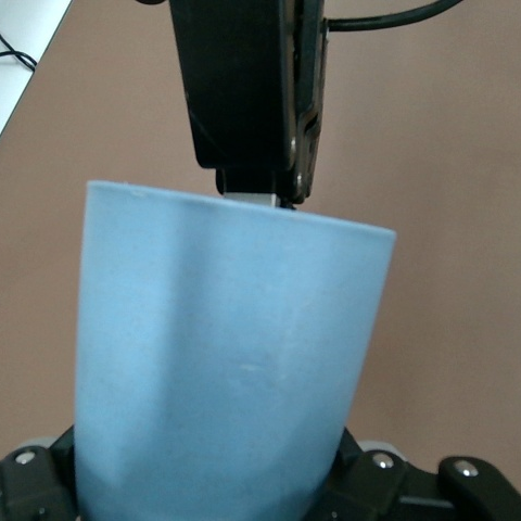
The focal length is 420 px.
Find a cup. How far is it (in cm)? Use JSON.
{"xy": [227, 312], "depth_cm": 8.6}
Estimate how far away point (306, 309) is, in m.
0.09
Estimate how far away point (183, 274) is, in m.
0.09
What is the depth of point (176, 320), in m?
0.09
